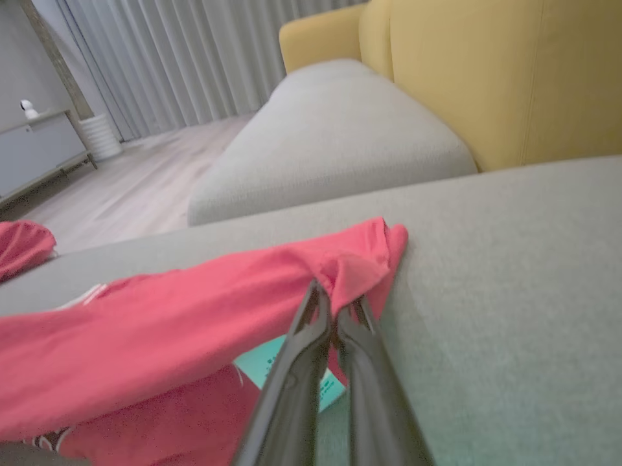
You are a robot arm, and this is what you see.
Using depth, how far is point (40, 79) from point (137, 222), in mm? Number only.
2352

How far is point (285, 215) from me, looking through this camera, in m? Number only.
0.375

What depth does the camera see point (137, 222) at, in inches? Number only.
60.8

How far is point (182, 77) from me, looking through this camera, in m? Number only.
3.504

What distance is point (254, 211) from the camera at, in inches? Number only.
23.1

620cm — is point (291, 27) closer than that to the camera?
yes

